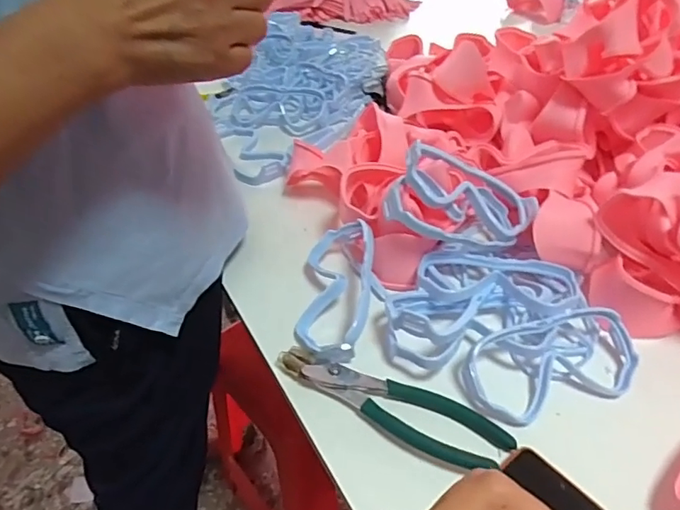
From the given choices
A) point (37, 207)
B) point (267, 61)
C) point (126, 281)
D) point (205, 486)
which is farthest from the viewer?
point (205, 486)

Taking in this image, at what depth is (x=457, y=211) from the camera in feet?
1.768

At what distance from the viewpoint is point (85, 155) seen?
40.7 centimetres

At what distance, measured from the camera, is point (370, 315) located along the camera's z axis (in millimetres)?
523

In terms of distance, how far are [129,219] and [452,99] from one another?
0.424m

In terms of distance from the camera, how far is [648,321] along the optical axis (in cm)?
49.1

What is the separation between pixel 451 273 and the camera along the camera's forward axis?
56.2 centimetres

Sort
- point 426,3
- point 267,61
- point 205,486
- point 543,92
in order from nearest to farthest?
1. point 543,92
2. point 267,61
3. point 205,486
4. point 426,3

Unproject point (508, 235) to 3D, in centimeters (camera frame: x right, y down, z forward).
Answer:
(17.2, -2.0, 53.7)

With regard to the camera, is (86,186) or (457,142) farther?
(457,142)

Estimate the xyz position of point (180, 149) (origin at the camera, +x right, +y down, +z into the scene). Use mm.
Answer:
(-144, -95, 474)

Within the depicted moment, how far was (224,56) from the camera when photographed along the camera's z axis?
13.53 inches

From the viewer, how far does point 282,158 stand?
733mm

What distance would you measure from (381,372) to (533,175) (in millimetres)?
286

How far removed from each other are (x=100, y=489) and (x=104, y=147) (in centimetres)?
52.4

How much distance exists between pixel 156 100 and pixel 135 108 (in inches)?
0.91

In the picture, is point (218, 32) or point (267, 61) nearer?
point (218, 32)

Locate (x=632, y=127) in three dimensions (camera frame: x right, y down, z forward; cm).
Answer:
(33.2, -14.5, 59.8)

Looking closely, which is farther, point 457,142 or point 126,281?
point 457,142

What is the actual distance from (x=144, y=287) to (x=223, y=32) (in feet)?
0.794

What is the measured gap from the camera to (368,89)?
900 millimetres

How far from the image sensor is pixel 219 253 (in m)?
0.541

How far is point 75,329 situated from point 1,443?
115.5 centimetres
